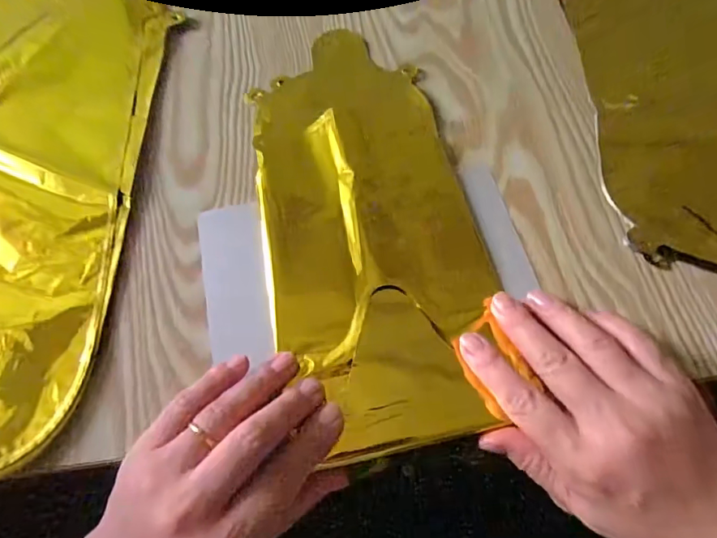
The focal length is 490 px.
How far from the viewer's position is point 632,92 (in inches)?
16.93

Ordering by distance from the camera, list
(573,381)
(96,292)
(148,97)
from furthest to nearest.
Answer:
(148,97) > (96,292) > (573,381)

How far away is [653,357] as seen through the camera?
9.29 inches

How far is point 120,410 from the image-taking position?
0.253 meters

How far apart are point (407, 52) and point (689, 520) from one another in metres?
0.342

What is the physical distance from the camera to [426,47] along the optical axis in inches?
15.07

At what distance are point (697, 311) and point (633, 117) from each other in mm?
222

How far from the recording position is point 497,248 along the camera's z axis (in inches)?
11.80

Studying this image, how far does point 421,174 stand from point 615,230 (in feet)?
0.416

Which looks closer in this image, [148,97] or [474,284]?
[474,284]

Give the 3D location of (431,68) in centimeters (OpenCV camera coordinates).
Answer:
(5.6, -15.3, 37.0)

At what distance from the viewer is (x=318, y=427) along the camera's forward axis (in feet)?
0.793

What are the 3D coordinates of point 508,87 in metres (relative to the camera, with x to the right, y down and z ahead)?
(0.112, -0.135, 0.363)

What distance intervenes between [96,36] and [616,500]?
447 millimetres

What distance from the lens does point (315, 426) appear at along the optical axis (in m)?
0.241

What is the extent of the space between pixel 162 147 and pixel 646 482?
0.336 metres

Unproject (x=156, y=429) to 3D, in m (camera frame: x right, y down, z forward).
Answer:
(-0.095, 0.075, 0.228)

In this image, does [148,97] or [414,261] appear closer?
[414,261]

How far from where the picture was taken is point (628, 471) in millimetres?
213

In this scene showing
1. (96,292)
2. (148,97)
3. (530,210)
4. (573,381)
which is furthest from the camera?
(148,97)

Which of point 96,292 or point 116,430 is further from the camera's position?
point 96,292

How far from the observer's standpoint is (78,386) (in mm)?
255

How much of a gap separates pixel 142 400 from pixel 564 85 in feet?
1.167
